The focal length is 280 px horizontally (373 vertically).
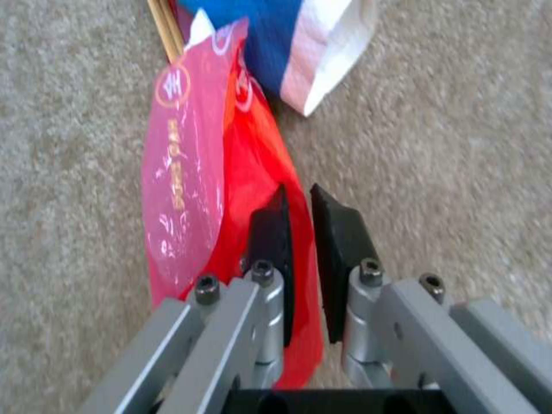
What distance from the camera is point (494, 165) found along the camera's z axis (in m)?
0.151

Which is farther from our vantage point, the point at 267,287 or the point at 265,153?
the point at 265,153

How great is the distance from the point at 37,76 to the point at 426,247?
22.7 centimetres

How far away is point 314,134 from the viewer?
153 mm

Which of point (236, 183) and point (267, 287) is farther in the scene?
point (236, 183)

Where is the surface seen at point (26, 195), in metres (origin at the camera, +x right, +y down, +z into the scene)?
(-0.136, -0.005, 0.149)

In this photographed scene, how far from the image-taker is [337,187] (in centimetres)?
15.0

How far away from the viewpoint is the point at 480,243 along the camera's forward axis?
147 mm

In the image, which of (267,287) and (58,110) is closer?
(267,287)

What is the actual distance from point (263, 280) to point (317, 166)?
0.255 ft

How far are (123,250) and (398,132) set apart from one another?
15.7 cm

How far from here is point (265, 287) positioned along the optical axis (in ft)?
0.280

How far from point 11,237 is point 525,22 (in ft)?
0.983

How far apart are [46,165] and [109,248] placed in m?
0.050

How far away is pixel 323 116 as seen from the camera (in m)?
0.154

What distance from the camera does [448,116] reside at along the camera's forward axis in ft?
0.506

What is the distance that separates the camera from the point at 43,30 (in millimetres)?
159

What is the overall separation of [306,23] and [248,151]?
0.047 m

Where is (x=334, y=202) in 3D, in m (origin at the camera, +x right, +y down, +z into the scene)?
(0.024, -0.002, 0.118)

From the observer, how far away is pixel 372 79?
15.7 centimetres

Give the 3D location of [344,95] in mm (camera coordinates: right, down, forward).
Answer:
(37, -47, 156)
